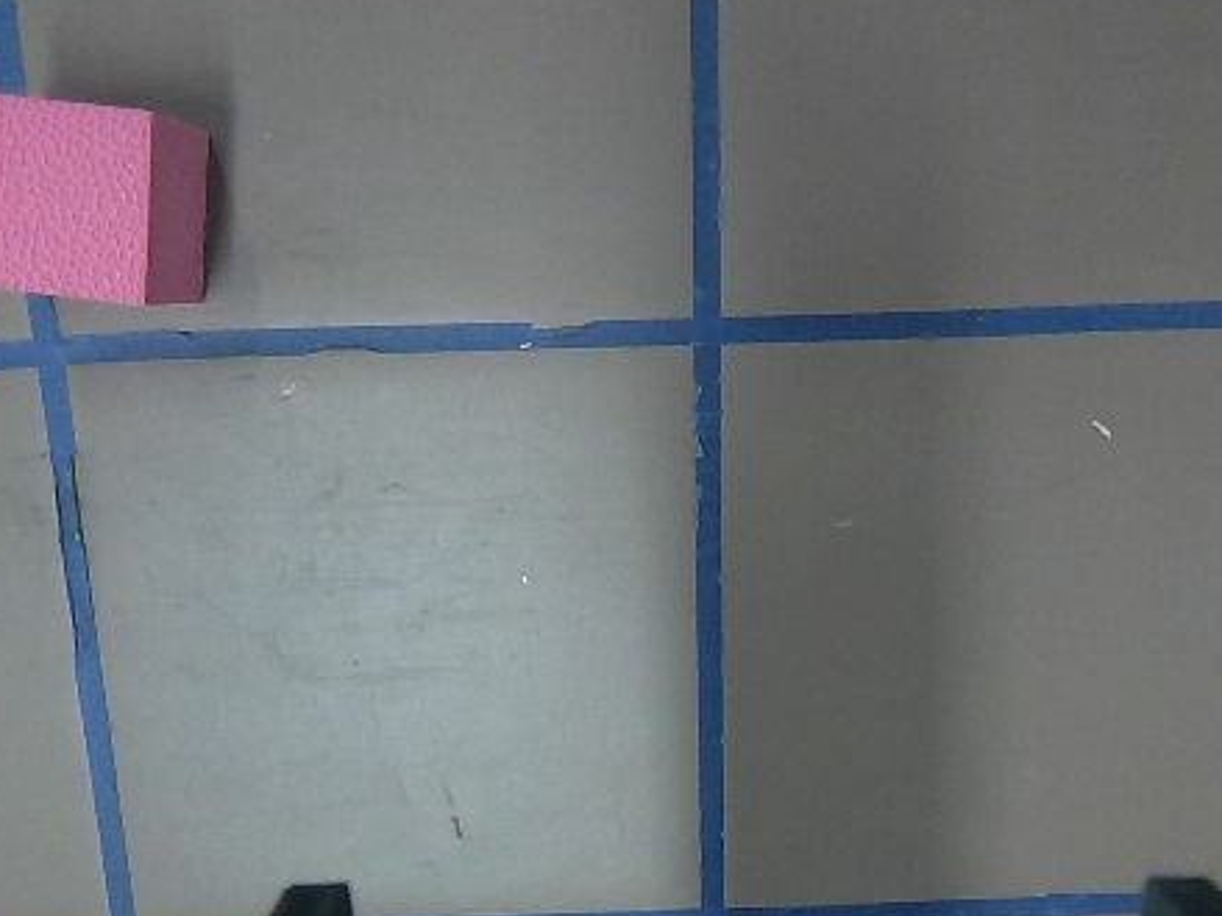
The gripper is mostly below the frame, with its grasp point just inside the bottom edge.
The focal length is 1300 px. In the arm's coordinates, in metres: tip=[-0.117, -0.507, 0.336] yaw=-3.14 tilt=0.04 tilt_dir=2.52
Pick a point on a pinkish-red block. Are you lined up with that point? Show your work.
Pinkish-red block: pixel (79, 193)
Spot straight below the gripper: (671, 478)
Error right in the picture ≈ -0.185 m
Error up in the picture ≈ 0.102 m
Picture right, in the arm's axes = (cos(yaw), sin(yaw)) = (cos(-3.14), sin(-3.14)) = (-1.000, -0.002)
Picture up, in the arm's axes = (-sin(yaw), cos(yaw)) = (0.002, -1.000)
Move = error right × picture right + error up × picture up = -0.185 × (-1.000, -0.002) + 0.102 × (0.002, -1.000) = (0.185, -0.102) m
New position = tip + move = (-0.117, -0.507) + (0.185, -0.102) = (0.068, -0.609) m
Length of the move = √(0.185² + (-0.102)²) = 0.211 m
Lined up (within 0.02 m)? 0.211 ≥ 0.02, so no
